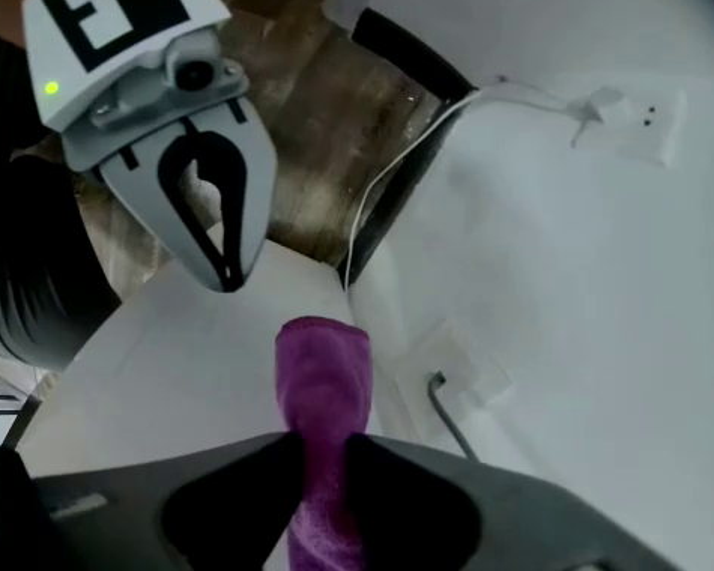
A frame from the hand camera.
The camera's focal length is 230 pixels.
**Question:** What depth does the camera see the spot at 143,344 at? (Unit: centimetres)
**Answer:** 13.3

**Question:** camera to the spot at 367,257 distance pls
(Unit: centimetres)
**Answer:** 43.3

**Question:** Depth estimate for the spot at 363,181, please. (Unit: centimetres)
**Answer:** 45.6

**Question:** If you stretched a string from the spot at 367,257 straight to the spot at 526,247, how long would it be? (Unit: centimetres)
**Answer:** 28.3

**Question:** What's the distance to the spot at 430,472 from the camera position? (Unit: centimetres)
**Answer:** 5.1

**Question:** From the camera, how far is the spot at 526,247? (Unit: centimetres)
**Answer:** 18.1

